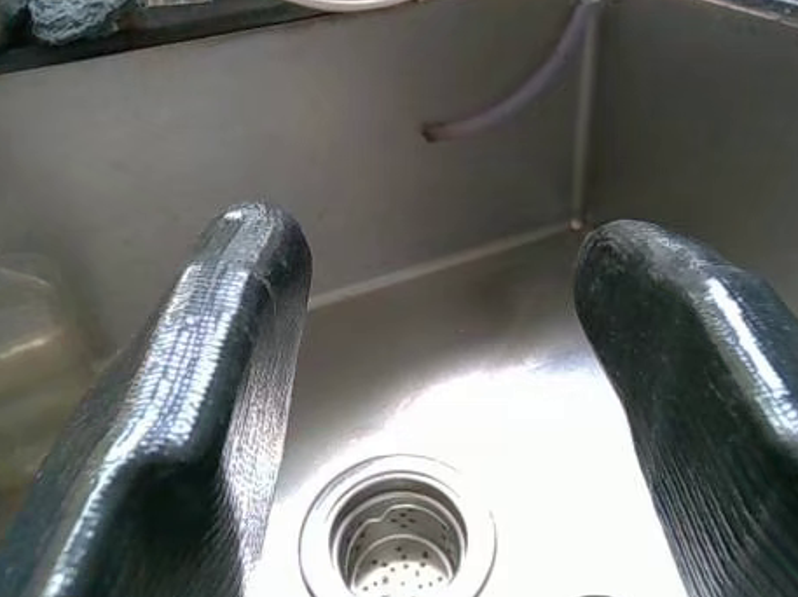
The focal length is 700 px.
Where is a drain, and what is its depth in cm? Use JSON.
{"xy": [399, 543], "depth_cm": 40.4}
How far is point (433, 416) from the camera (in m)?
0.469
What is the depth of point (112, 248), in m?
0.463
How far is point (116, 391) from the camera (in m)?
0.061
